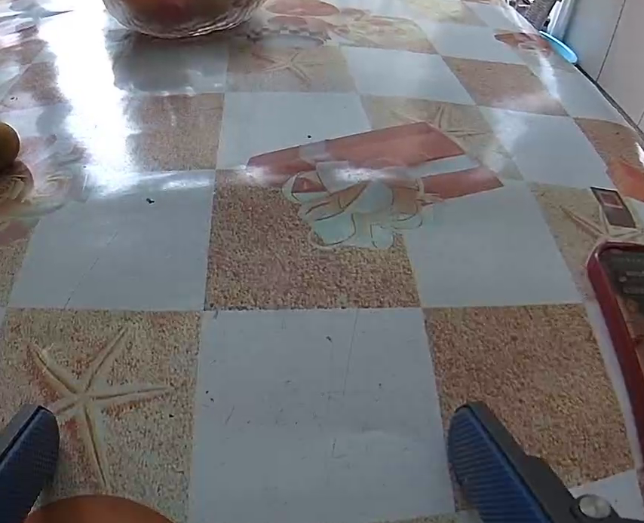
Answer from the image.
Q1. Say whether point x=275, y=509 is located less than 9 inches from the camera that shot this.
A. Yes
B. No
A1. A.

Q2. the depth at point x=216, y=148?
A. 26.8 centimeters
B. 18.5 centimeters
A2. B.

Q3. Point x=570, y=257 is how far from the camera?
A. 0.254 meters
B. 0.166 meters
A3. B.

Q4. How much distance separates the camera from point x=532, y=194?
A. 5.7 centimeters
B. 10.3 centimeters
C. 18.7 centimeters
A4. C.

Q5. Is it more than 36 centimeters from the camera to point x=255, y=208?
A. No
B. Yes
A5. A.

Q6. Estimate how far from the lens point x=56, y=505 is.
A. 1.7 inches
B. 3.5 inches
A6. B.

